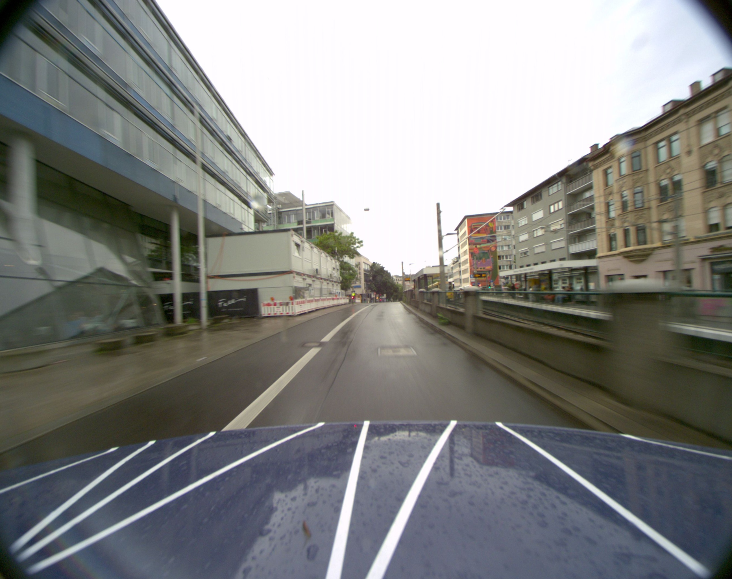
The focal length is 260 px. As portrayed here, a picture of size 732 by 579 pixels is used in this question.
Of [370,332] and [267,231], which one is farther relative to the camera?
[267,231]

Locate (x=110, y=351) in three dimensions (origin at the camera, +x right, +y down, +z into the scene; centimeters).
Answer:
(-763, 176, 765)

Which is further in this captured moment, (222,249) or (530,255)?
(530,255)

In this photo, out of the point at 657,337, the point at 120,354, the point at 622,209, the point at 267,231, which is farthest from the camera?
the point at 622,209

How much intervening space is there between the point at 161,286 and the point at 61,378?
44.7 feet

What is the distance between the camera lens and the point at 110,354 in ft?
25.2

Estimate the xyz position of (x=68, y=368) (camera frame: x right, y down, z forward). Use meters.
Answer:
(-7.42, 1.88, 6.38)

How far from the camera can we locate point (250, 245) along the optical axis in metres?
17.3

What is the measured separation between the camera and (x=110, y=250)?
42.7 ft

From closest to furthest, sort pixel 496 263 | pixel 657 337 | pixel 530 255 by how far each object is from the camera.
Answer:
pixel 657 337 → pixel 530 255 → pixel 496 263

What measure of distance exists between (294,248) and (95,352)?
1164 cm

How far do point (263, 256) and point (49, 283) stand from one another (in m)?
9.35

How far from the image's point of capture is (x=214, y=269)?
1754 cm

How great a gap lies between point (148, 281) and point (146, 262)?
1354 mm

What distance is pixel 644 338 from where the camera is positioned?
8.61 feet

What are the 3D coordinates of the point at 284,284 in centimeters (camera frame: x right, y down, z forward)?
(-551, -54, 1715)

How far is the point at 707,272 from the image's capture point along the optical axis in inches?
841

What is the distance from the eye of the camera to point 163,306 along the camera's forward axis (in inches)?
656

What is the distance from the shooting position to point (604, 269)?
3018 cm

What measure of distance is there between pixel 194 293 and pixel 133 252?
4.92 meters

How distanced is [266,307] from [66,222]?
9425mm

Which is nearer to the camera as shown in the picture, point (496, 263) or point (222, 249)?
point (222, 249)

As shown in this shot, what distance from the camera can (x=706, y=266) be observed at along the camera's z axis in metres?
21.4
